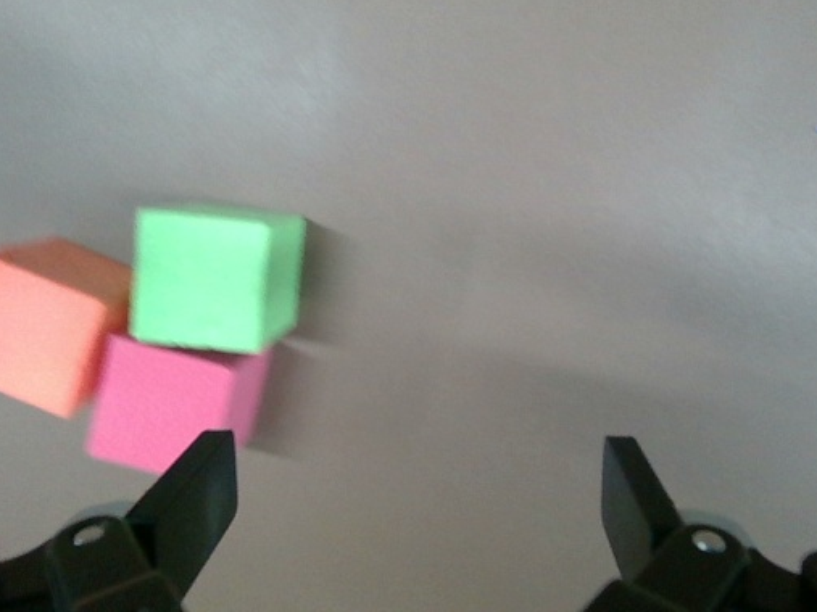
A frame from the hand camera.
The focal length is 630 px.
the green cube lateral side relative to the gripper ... left
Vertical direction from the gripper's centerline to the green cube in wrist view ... up
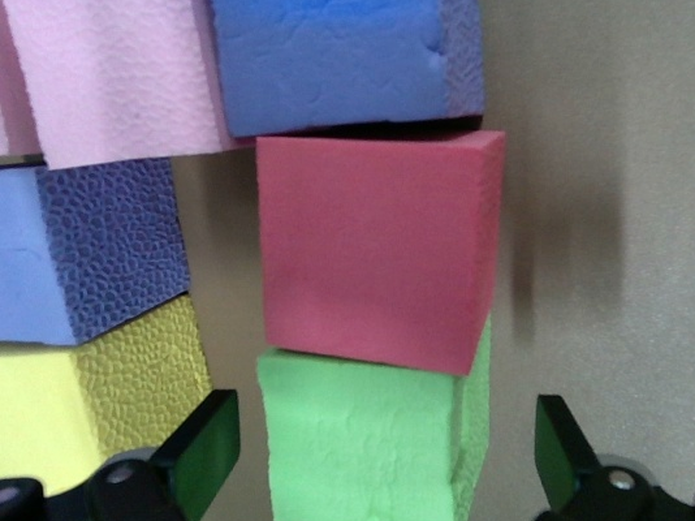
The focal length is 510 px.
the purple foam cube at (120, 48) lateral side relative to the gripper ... left
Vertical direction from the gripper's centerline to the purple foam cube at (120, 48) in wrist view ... up
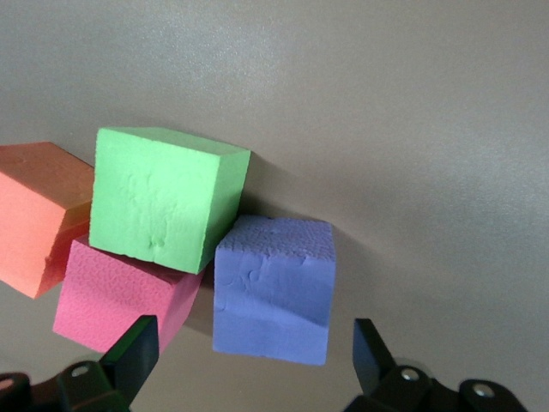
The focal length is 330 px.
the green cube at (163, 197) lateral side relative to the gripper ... left
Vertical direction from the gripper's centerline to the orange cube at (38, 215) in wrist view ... up
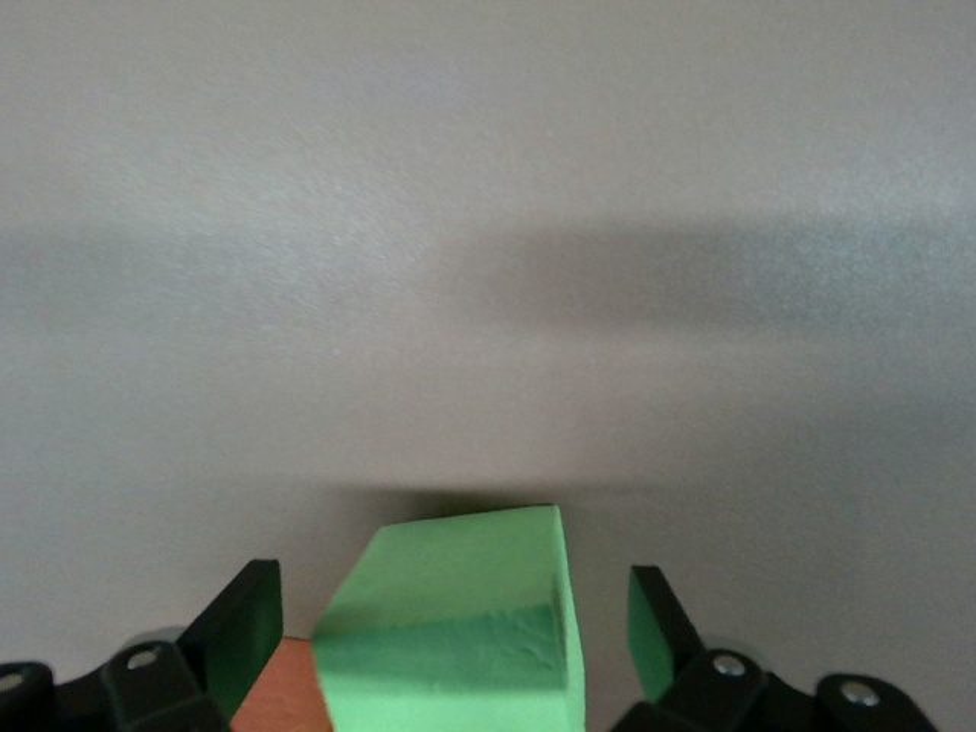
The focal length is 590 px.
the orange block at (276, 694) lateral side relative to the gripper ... left
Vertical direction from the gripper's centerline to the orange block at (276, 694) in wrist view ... down
